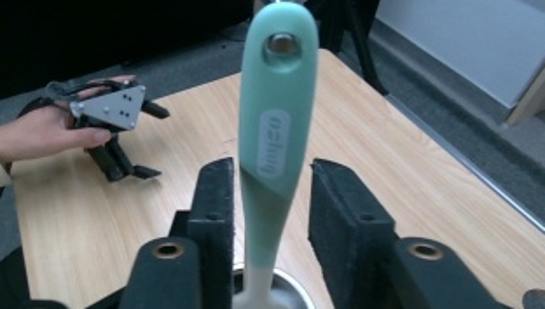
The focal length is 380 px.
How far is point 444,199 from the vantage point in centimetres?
53.8

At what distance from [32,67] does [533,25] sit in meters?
1.762

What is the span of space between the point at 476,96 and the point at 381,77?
0.391 meters

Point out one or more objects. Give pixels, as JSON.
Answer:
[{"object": "handle", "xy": [273, 88]}]

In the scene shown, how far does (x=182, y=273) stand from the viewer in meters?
0.062

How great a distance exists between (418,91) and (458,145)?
13.10 inches

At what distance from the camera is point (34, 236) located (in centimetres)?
46.1

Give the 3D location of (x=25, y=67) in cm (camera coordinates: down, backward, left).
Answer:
(-32.8, -134.9, 92.4)

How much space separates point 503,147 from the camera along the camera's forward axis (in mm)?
1503

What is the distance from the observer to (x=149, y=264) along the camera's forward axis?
63 millimetres

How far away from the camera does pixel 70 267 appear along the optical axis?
1.431 feet

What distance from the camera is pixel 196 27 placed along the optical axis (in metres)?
1.684

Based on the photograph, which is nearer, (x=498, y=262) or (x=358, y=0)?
(x=498, y=262)

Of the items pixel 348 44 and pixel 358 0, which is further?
pixel 348 44

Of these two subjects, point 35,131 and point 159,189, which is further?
point 159,189

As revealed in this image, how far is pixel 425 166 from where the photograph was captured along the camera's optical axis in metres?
0.577

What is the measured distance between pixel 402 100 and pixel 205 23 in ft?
3.055

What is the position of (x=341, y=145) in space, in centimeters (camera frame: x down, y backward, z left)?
(-1.3, -59.8, -10.5)
